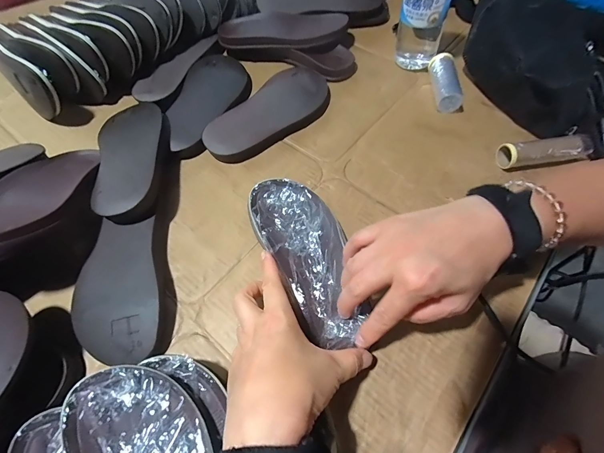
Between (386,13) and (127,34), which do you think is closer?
(127,34)

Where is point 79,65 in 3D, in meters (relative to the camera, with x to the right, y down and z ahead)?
(-0.303, -0.219, 0.422)

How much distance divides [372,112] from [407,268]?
1.013 ft

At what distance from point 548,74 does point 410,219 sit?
277mm

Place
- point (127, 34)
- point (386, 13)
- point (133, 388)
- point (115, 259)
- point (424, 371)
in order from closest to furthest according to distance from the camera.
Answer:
point (133, 388) < point (424, 371) < point (115, 259) < point (127, 34) < point (386, 13)

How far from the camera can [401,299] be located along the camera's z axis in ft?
0.75

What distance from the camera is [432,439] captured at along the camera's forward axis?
0.855ft

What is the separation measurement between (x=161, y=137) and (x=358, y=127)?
0.26m

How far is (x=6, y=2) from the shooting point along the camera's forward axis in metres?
0.69

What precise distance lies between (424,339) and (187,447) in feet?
0.72

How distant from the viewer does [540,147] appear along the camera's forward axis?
38.7 cm

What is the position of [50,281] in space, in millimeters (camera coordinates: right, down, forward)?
(-275, 60, 339)

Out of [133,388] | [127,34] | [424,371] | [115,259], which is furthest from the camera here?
[127,34]

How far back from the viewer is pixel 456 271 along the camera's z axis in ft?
0.72

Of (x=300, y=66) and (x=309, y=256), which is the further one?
(x=300, y=66)

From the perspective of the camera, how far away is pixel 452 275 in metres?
0.22

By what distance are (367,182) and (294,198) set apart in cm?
10.2

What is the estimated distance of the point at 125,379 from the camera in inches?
9.25

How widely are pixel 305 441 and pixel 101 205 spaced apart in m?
0.30

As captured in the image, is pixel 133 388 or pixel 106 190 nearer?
pixel 133 388

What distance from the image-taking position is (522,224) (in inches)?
9.15

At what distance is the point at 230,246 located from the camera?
354mm

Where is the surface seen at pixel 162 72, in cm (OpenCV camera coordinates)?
(-21.0, -23.2, 46.8)
